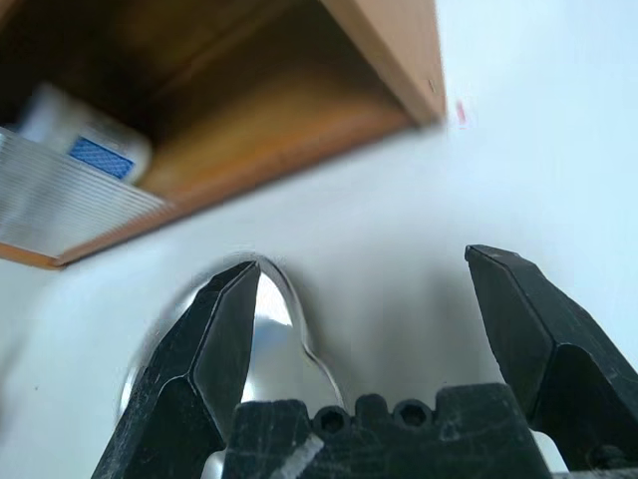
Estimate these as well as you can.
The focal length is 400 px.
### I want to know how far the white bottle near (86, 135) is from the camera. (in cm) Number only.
27.6

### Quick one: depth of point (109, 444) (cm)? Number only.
6.0

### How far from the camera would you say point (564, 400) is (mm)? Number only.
68

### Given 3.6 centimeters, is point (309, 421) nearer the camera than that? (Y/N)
N

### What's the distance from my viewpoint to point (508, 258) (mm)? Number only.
90

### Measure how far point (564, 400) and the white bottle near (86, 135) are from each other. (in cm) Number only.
31.1

